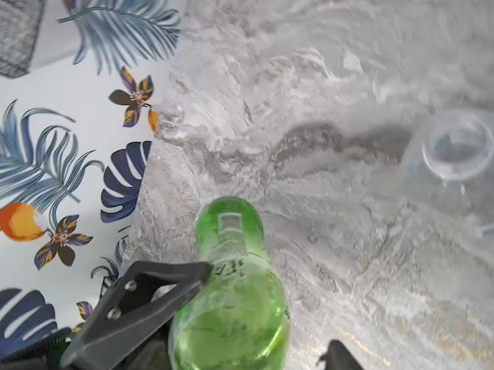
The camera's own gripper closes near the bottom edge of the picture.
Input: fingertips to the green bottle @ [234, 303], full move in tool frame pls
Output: 0.3 inches to the left / 1.0 inches down / 1.8 inches forward
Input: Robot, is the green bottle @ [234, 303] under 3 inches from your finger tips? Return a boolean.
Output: true
